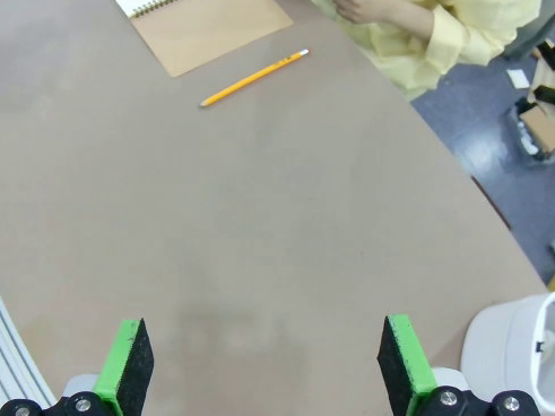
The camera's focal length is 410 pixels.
### Could you work out the distance between the spot at pixel [102, 295] and the spot at pixel [553, 240]?
[A] 74.1 inches
[B] 319.6 inches
[C] 153.9 inches
[D] 35.7 inches
[A]

### Give me the depth of the spot at pixel [337, 256].
[A] 32.9 inches
[B] 10.6 inches
[C] 18.7 inches
[C]

### Could you estimate how far the spot at pixel [102, 295] is from the camera?
[A] 16.5 inches
[B] 23.5 inches
[C] 33.3 inches
[A]

### i need the depth for the spot at pixel [339, 235]
[A] 19.0 inches
[B] 9.3 inches
[A]

### Which object has the greater depth, the spot at pixel [119, 217] or the spot at pixel [553, 240]?
[A] the spot at pixel [553, 240]
[B] the spot at pixel [119, 217]
[A]

### In this picture, how far from the camera is the spot at pixel [381, 75]?
[A] 22.6 inches
[B] 6.6 inches
[C] 12.2 inches
[A]

### Find the distance between the spot at pixel [386, 287] and the camera.
[A] 34.4 inches
[B] 64.0 inches
[C] 18.5 inches
[C]

### How far apart are the spot at pixel [339, 235] and the spot at pixel [337, 256] in real space, point to point?
1.0 inches.

